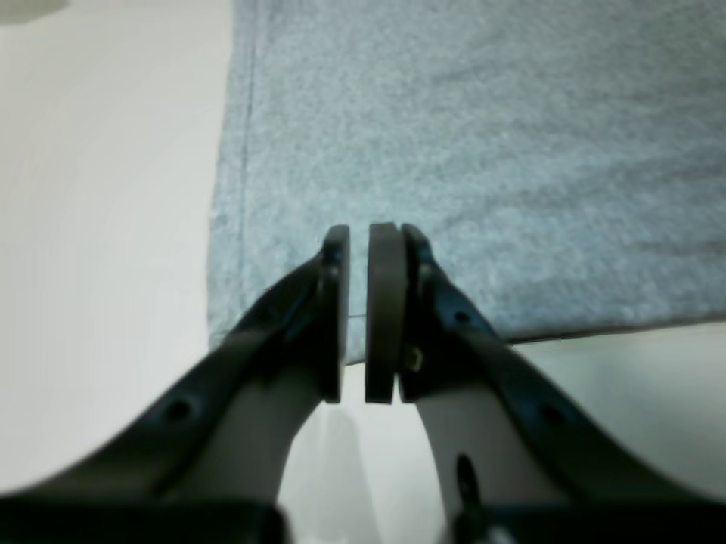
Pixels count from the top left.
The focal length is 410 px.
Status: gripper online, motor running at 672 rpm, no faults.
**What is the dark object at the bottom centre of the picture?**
It is a black gripper with its two fingers close together.

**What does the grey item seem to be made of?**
It seems to be made of soft woven or knitted cloth.

**How much distance separates the camera from the point at (266, 431)? A rough figure will do. Write numbers in words.**
eight centimetres

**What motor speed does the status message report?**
672 rpm

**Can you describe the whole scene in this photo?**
A piece of grey fabric lies on a pale, smooth surface. Dark gripper fingers reach in from the bottom of the picture, with their tips over the fabric's lower edge.

